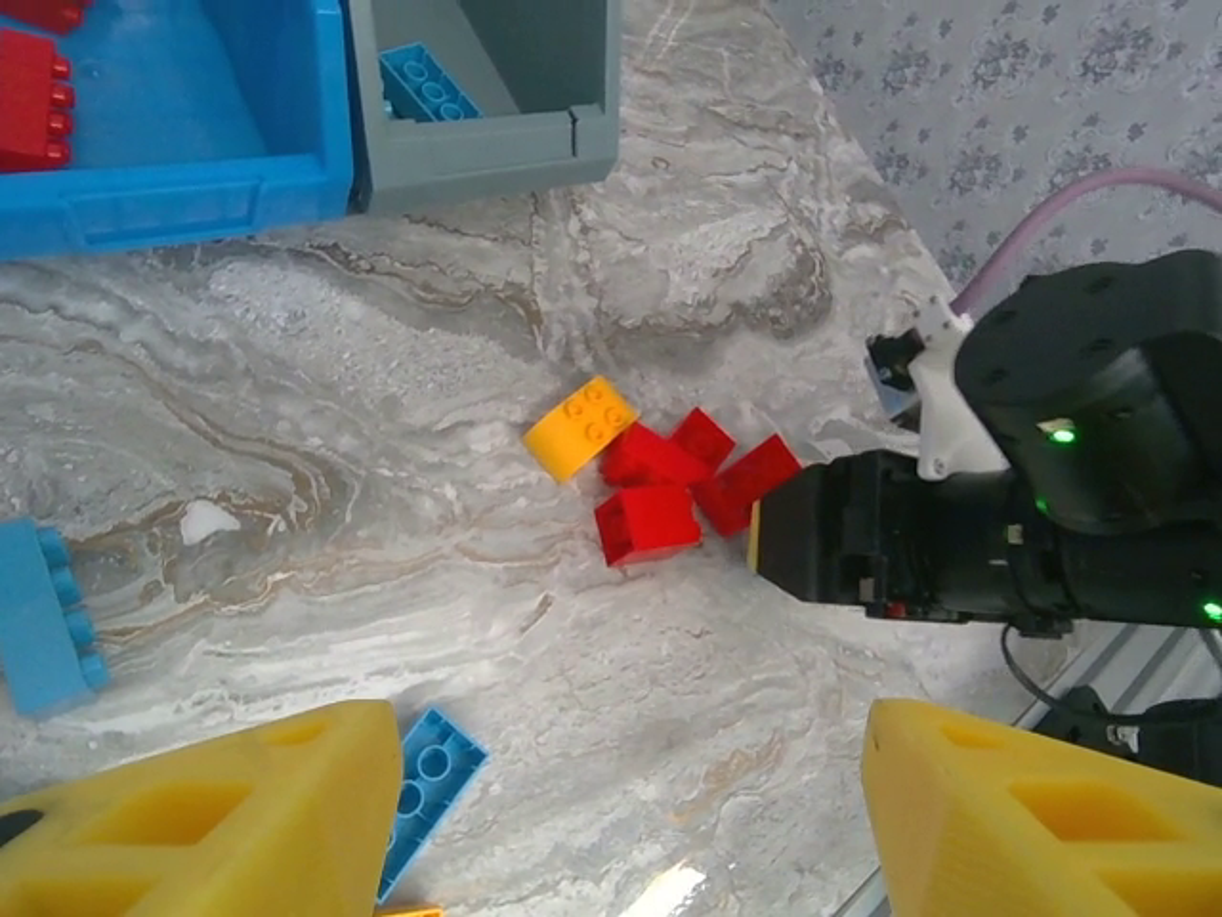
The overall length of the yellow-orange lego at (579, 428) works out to 0.059 m.
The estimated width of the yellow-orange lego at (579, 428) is 0.031 m.
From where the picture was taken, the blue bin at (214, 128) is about 0.378 m away.
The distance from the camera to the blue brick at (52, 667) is 0.243 m.
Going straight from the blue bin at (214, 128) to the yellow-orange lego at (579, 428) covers 0.240 m.
